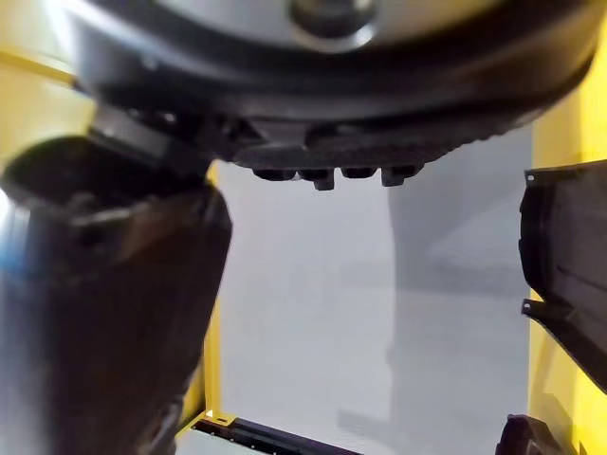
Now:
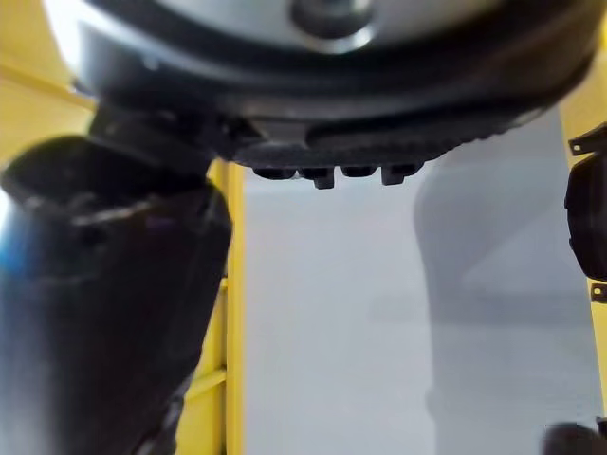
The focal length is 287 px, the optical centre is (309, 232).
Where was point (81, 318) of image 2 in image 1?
on the gripper
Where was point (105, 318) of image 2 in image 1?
on the gripper
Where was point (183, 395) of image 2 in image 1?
on the gripper
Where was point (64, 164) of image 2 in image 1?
on the gripper
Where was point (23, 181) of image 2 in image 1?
on the gripper
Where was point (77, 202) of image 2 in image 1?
on the gripper
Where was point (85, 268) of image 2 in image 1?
on the gripper
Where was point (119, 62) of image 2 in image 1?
on the gripper
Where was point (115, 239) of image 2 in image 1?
on the gripper
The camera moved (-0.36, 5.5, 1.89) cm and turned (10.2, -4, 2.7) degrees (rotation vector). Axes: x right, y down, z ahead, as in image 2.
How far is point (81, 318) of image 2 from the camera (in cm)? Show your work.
Match in image 1: it moves with the camera, so can't triangulate
Depth: about 4.2 cm
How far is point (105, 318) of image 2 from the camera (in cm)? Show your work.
Match in image 1: it moves with the camera, so can't triangulate
Depth: about 4.4 cm
